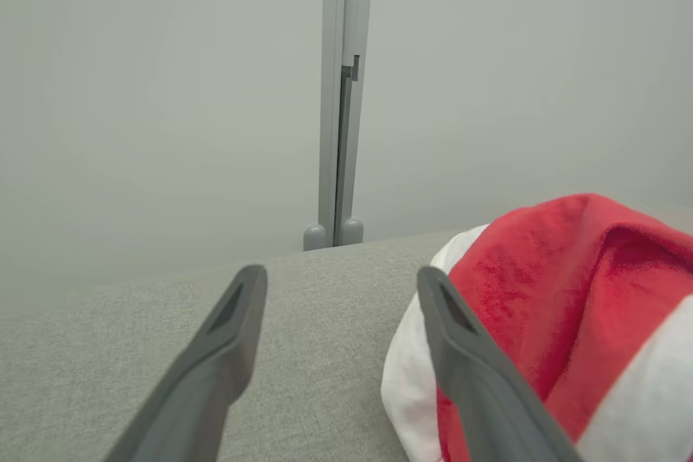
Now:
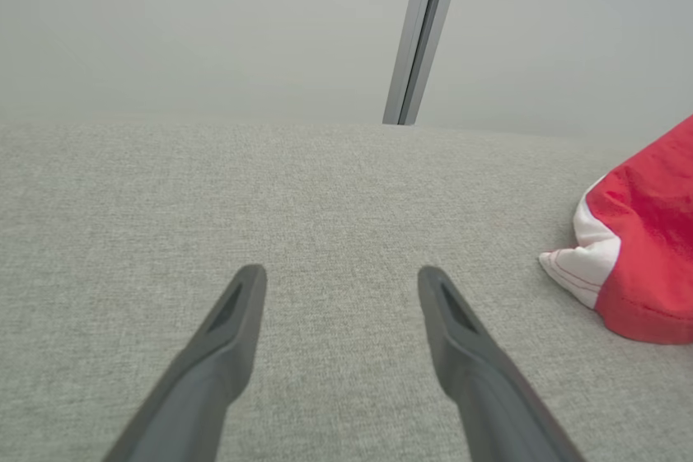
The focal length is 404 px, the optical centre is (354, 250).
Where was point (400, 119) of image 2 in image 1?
[336, 219]
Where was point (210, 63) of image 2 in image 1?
[124, 205]
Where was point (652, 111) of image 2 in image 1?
[576, 163]
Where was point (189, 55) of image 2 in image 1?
[99, 201]
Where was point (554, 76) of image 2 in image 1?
[477, 150]
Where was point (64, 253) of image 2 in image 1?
out of view
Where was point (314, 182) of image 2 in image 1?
hidden
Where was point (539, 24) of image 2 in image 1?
[451, 108]
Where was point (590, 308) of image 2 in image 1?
out of view
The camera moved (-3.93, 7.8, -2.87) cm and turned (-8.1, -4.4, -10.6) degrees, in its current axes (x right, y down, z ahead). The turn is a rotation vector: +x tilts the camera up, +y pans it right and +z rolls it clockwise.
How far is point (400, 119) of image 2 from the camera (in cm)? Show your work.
Same point in image 1: (336, 219)
Lens distortion: small
With the camera's turn undone = (336, 219) rotated by (8.1, 4.4, 10.6) degrees = (378, 161)
Disparity in y = 161 − 119 = 42 px
Pixels from centre = 161 − 250 = -89 px
Depth = (focal length × move down − pixels from centre × move ahead) ÷ disparity = (404 × 7.8 − (-89) × (-2.87)) ÷ 42 = (3151.2 − 255.43) ÷ 42 = 2895.77 ÷ 42 = 68.9 cm
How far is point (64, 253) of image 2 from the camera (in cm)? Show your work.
Same point in image 1: out of view, so can't triangulate
Depth by eye ≈ 18.1 cm
